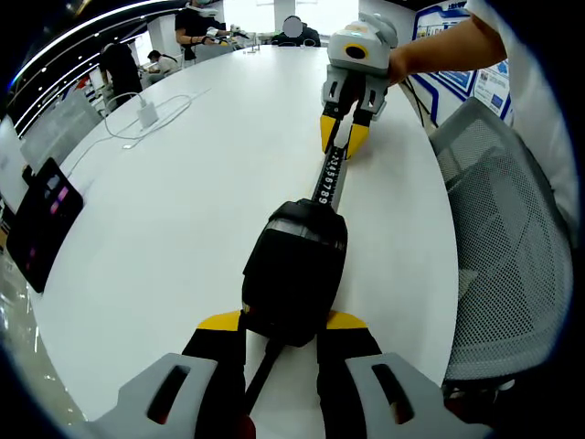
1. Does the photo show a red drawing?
No.
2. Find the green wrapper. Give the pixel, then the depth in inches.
Not found.
